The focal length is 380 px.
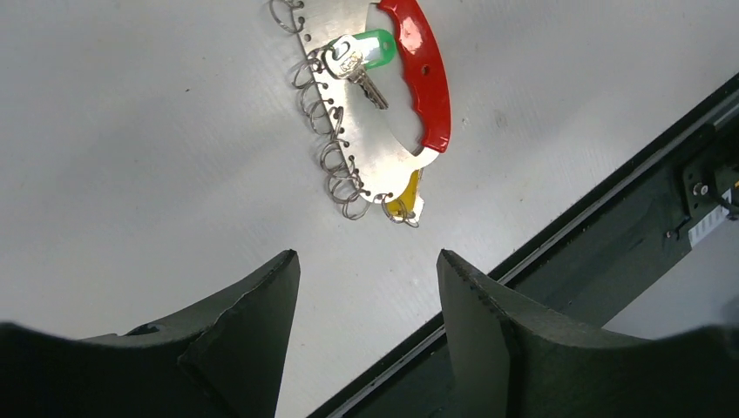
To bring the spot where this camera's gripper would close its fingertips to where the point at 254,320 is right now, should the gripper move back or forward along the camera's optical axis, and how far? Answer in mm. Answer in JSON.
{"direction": "back", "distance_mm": 57}

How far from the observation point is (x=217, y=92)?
0.227m

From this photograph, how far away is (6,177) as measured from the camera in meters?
0.206

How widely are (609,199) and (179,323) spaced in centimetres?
39.2

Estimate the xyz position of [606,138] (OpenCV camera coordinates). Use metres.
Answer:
(0.208, -0.067, 0.335)

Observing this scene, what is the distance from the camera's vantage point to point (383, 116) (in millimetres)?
263

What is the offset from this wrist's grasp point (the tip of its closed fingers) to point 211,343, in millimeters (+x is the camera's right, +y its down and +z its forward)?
(-28, 5, -82)

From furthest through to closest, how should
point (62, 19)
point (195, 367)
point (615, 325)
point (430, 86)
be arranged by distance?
1. point (615, 325)
2. point (430, 86)
3. point (62, 19)
4. point (195, 367)

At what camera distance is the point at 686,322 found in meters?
0.469

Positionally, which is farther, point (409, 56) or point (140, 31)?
point (409, 56)

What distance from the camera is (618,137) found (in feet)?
1.115

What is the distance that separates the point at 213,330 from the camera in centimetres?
7.2

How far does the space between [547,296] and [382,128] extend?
0.800 feet

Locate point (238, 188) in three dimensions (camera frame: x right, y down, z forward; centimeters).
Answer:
(-8.9, -1.6, 24.7)

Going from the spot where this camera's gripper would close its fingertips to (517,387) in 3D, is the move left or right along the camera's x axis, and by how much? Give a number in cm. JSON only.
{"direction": "right", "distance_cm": 2.8}

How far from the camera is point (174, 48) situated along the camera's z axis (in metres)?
0.213

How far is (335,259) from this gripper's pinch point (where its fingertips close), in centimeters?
13.9

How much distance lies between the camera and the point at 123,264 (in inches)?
9.37

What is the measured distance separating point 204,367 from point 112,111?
20.7 cm

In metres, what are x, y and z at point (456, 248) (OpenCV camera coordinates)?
(0.069, 0.030, 0.319)

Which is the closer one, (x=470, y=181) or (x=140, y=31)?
(x=140, y=31)

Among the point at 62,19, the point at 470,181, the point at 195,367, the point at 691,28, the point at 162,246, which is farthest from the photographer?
the point at 691,28

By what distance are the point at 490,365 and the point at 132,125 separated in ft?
0.753

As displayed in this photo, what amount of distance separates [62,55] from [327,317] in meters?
0.232

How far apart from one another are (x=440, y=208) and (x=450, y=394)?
194mm

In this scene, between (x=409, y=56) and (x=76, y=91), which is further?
(x=409, y=56)

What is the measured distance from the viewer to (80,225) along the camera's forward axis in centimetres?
22.4
